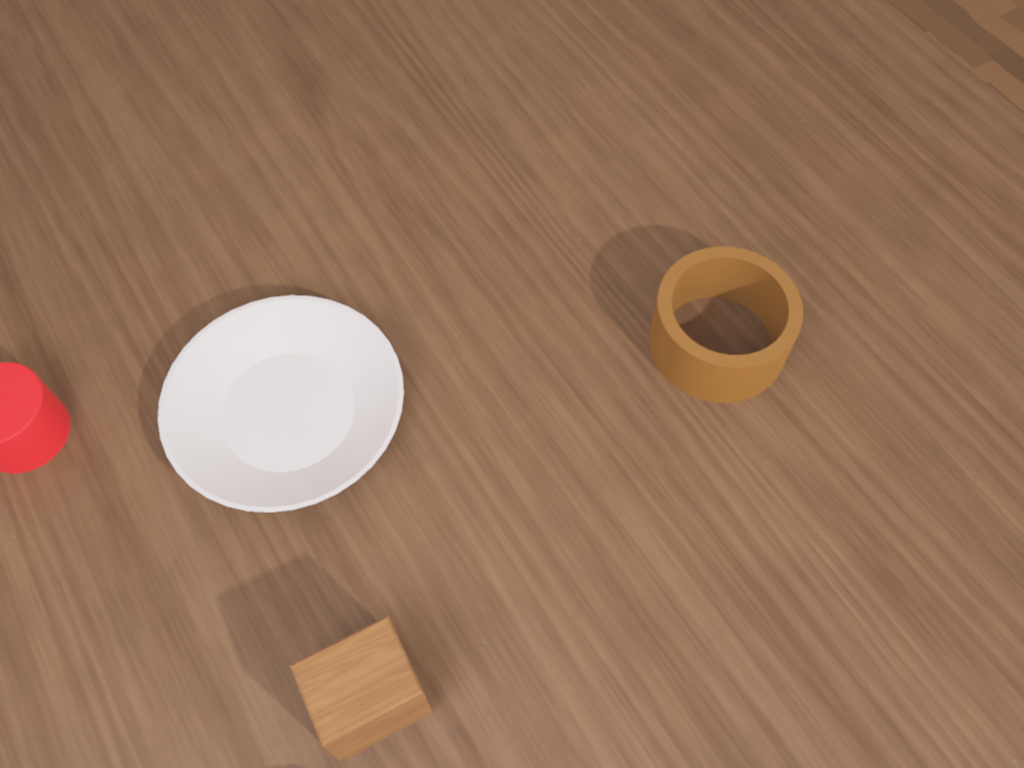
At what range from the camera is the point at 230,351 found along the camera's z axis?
0.65m

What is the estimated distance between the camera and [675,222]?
0.72 metres

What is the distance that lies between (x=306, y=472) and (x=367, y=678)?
0.16 meters

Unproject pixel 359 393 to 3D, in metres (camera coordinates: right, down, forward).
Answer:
(-0.102, 0.006, 0.643)

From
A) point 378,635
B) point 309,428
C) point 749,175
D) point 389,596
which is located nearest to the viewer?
point 378,635

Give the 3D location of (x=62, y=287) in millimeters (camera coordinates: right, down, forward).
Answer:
(-325, -70, 694)

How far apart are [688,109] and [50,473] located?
0.54 m

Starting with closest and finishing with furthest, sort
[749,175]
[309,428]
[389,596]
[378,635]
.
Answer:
[378,635] → [389,596] → [309,428] → [749,175]

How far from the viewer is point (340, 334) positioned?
0.66m

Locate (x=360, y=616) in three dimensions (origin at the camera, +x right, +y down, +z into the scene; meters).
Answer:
(-0.091, 0.140, 0.577)

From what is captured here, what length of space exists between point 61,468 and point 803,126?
1.974 feet

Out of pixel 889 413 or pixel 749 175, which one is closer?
pixel 889 413

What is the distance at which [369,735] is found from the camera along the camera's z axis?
517mm

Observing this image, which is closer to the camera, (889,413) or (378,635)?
(378,635)

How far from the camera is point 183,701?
1.819 ft

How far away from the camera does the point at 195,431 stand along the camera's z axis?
624mm

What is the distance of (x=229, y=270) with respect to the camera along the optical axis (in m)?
0.70

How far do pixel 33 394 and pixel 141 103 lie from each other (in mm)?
294

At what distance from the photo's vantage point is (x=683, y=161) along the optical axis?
74.5 cm

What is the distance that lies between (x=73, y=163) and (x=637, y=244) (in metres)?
0.44

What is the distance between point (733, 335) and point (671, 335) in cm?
7.7

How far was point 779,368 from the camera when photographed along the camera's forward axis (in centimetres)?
63.4
